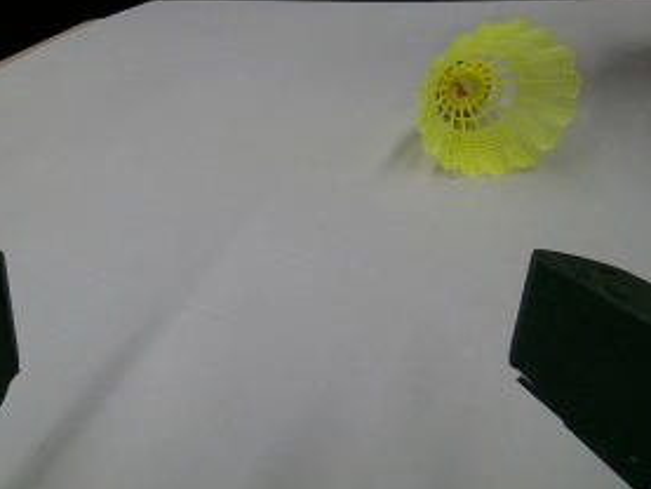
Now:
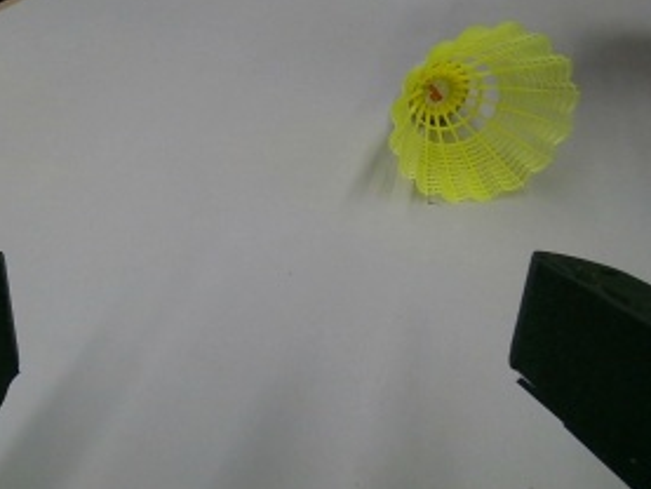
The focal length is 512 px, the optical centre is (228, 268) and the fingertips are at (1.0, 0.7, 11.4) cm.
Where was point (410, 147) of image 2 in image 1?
[434, 131]
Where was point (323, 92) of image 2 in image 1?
[361, 92]
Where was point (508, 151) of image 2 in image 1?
[522, 135]
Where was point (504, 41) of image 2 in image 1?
[516, 36]
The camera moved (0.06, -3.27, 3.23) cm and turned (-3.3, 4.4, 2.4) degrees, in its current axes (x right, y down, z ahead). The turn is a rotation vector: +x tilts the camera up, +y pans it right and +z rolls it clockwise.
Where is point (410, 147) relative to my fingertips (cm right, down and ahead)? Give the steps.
Match in image 1: (434, 131)
Lens distortion: small
Without the rotation = (434, 131) rotated by (3.3, -4.4, -2.4) degrees = (386, 95)
Shift in y = 95 − 147 = -52 px
Pixels from centre = 95 − 268 = -173 px
Depth = (focal length × move down − pixels from centre × move ahead) / shift = (512 × (-3.27) − (-173) × 3.23) / (-52) = (-1674.24 − (-558.79)) / (-52) = -1115.45 / (-52) = 21.5 cm
Right of the camera = (x − centre x) × depth / focal length = (410 − 228) × 21.5 / 512 = 7.6 cm
Down from the camera = (y − centre y) × depth / focal length = (147 − 268) × 21.5 / 512 = -5.1 cm
Offset = (right, down, depth) − fingertips = (7.6, -5.1, 21.5) − (1.0, 0.7, 11.4) = (6.6, -5.8, 10.1) cm
Between the fingers? no
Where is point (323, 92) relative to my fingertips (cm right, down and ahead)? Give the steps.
Match in image 1: (361, 92)
Lens distortion: small
Without the rotation = (361, 92) rotated by (3.3, -4.4, -2.4) degrees = (314, 57)
Shift in y = 57 − 92 = -35 px
Pixels from centre = 57 − 268 = -211 px
Depth = (focal length × move down − pixels from centre × move ahead) / shift = (512 × (-3.27) − (-211) × 3.23) / (-35) = (-1674.24 − (-681.53)) / (-35) = -992.71 / (-35) = 28.4 cm
Right of the camera = (x − centre x) × depth / focal length = (323 − 228) × 28.4 / 512 = 5.3 cm
Down from the camera = (y − centre y) × depth / focal length = (92 − 268) × 28.4 / 512 = -9.8 cm
Offset = (right, down, depth) − fingertips = (5.3, -9.8, 28.4) − (1.0, 0.7, 11.4) = (4.3, -10.5, 17.0) cm
Between the fingers? no
